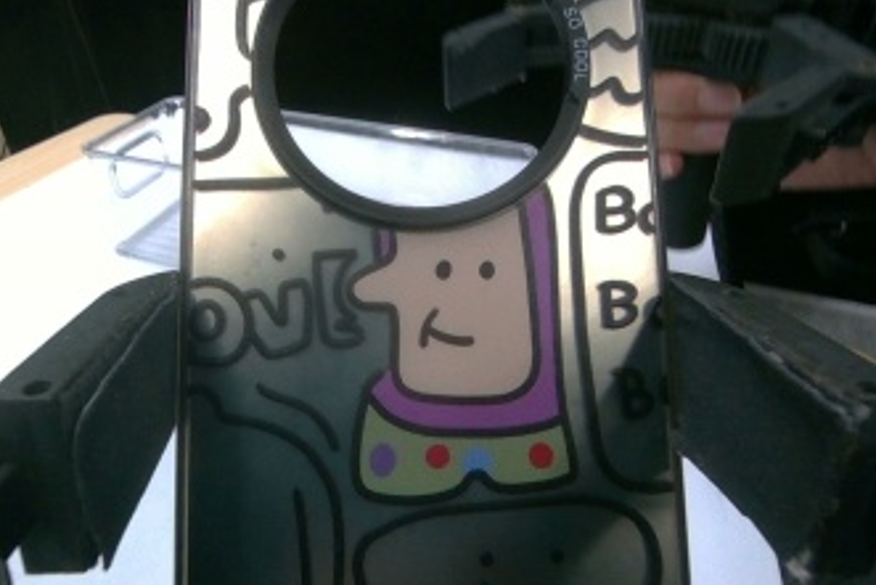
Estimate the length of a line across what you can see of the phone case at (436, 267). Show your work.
Actual size ≈ 6.9 cm
Edges: (186, 267), (660, 267)
Size in pixels = 660 - 186 = 474 px
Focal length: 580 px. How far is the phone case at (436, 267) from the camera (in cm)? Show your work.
Depth = focal length · actual size / size in pixels = 580 · 6.9 / 474 = 8.4 cm
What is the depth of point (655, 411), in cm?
8.0
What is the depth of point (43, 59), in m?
1.268
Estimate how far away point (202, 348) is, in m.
0.082
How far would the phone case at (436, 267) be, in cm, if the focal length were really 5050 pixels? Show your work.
Depth = focal length · actual size / size in pixels = 5050 · 6.9 / 474 = 73.5 cm
